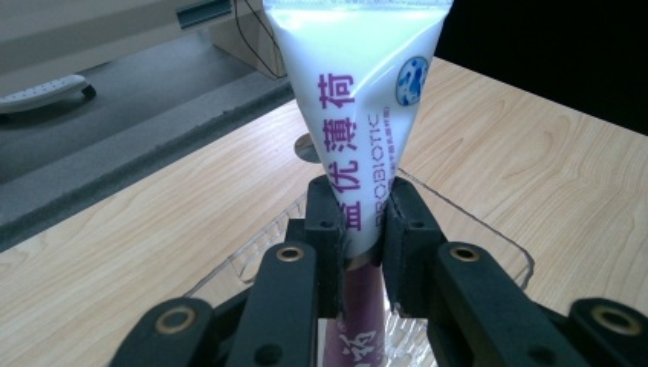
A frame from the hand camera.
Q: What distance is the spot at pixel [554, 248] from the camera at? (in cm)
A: 25.2 centimeters
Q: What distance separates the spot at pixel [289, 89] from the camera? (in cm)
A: 154.1 centimeters
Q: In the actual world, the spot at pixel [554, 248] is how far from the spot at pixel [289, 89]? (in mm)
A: 1419 millimeters
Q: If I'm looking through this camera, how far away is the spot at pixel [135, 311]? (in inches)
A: 8.9 inches
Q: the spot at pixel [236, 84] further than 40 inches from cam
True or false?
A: true
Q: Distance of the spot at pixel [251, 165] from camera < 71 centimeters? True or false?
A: true
